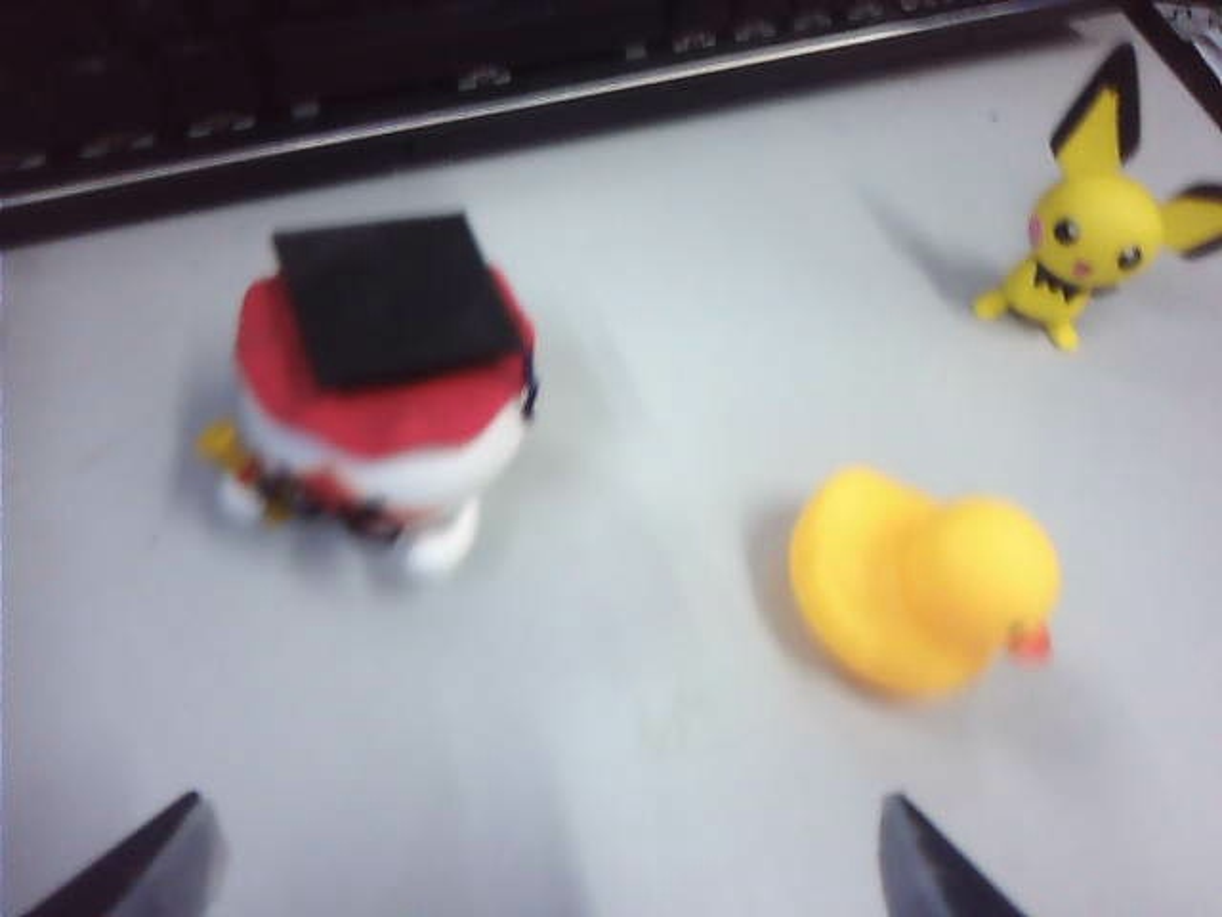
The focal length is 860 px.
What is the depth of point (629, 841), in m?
0.15
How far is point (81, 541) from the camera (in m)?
0.17
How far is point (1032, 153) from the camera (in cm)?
31.0
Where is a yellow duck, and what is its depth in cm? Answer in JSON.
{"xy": [913, 587], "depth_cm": 16.5}
